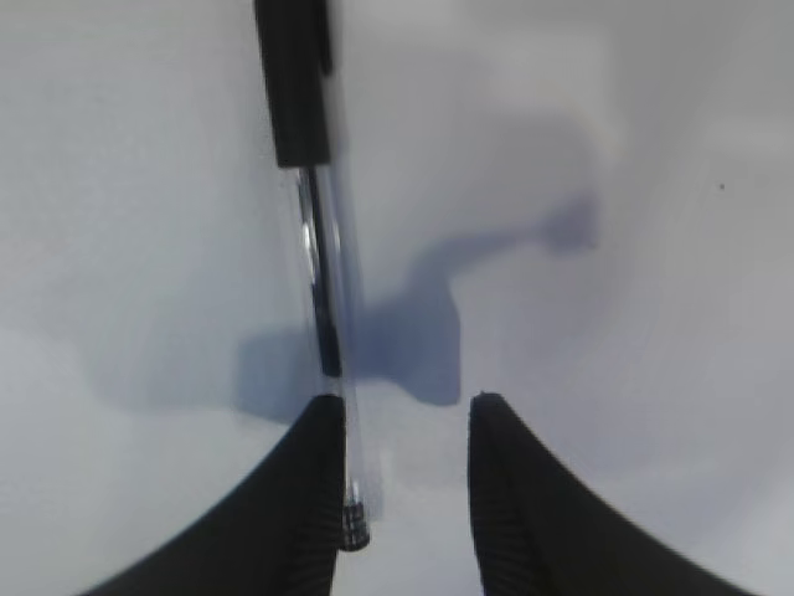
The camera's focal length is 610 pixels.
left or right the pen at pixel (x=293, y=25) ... left
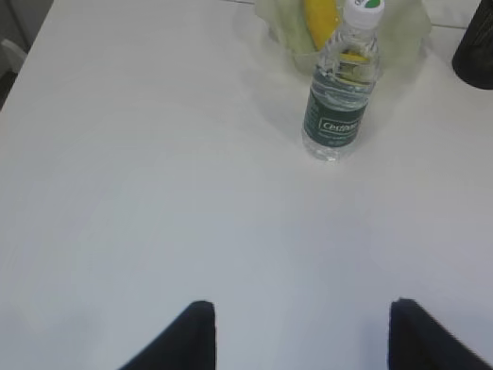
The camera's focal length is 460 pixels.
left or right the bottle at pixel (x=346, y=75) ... right
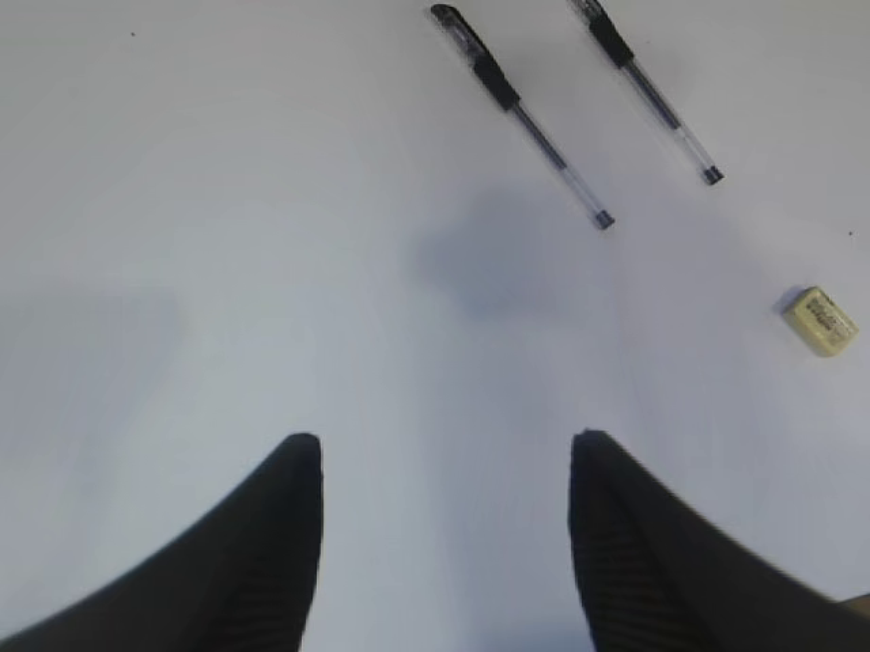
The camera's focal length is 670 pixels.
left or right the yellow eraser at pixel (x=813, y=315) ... right
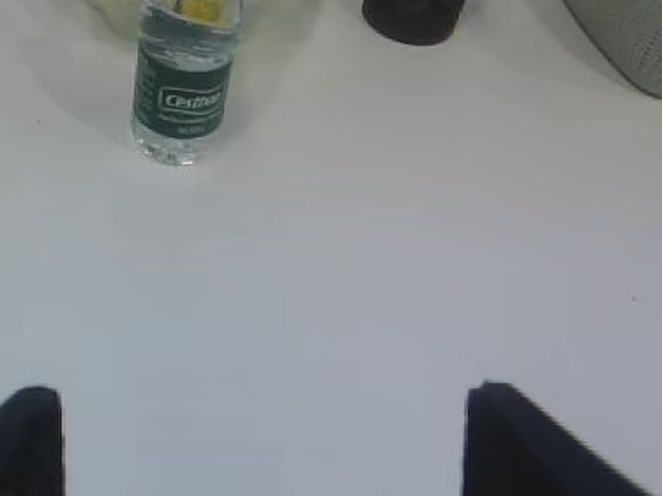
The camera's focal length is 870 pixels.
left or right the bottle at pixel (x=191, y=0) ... left
